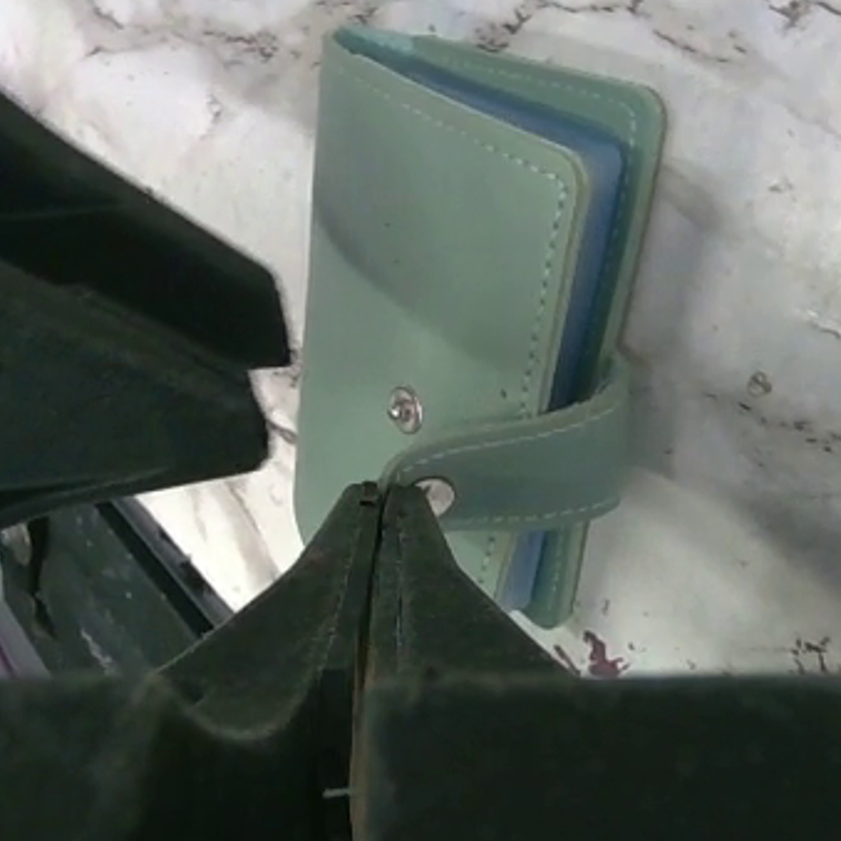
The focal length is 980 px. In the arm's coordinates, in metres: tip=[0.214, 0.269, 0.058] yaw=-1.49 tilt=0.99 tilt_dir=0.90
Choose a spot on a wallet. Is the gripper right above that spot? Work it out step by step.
Wallet: pixel (485, 179)
Spot straight below the gripper: (585, 439)
Error right in the image ≈ 0.003 m
Error up in the image ≈ 0.048 m
Image right, in the arm's axes = (cos(yaw), sin(yaw)) = (cos(-1.49), sin(-1.49)) = (0.081, -0.997)
Image up, in the arm's axes = (-sin(yaw), cos(yaw)) = (0.997, 0.081)
Move = error right × image right + error up × image up = 0.003 × (0.081, -0.997) + 0.048 × (0.997, 0.081) = (0.048, 0.001) m
Target = tip + move = (0.214, 0.269) + (0.048, 0.001) = (0.262, 0.270) m
Length of the move = √(0.048² + 0.001²) = 0.048 m
Lined up (within 0.02 m)? 0.048 ≥ 0.02, so no
